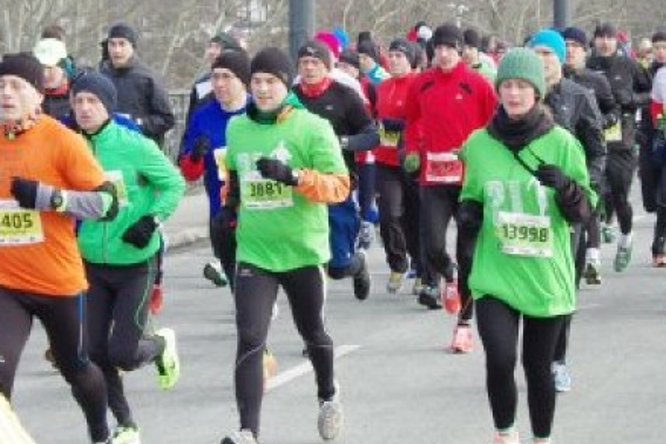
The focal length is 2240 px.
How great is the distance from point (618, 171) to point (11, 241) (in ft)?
32.6

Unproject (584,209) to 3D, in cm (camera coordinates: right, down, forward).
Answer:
(102, -5, 907)

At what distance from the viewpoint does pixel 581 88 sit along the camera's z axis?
12.5 meters

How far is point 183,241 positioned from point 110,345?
11.0 meters

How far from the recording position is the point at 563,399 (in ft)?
37.6

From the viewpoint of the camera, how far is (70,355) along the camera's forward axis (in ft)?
28.6

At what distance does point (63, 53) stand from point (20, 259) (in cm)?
625

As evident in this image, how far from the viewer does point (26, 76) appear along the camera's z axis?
8824mm

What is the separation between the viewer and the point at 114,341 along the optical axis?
9.65 m

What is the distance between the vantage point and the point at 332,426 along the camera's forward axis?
33.5 feet

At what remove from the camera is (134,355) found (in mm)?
9609

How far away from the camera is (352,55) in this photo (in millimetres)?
21472

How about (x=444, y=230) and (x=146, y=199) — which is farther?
(x=444, y=230)

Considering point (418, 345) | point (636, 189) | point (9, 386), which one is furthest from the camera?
point (636, 189)

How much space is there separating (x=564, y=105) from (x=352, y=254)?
204 centimetres

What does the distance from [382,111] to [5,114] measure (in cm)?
842

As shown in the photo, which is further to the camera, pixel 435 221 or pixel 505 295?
pixel 435 221

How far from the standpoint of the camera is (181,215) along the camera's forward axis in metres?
22.8

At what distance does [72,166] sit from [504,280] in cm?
178

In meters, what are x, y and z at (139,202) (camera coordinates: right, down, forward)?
(-0.85, -0.08, 9.84)

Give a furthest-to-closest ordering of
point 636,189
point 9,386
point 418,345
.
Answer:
point 636,189
point 418,345
point 9,386

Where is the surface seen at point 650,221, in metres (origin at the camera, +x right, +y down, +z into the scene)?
(3.26, -0.01, 23.04)

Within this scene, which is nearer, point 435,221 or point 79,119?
point 79,119
